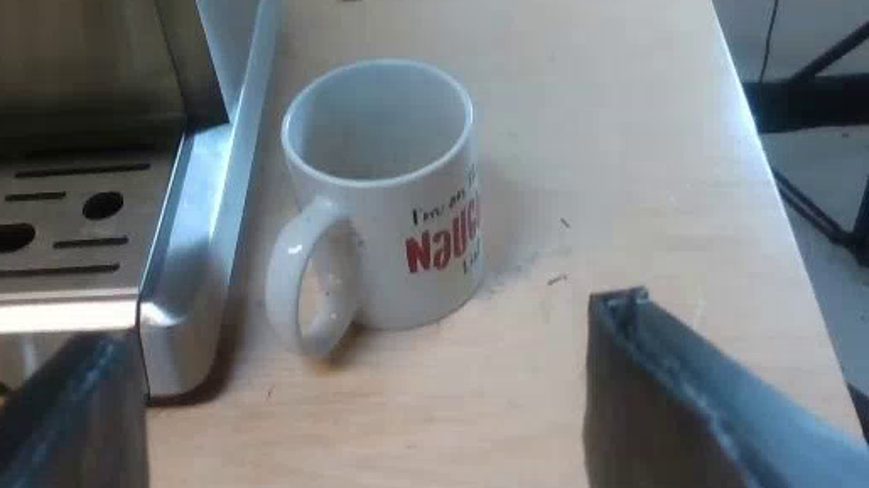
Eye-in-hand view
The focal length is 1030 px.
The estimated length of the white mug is 12.1 cm.
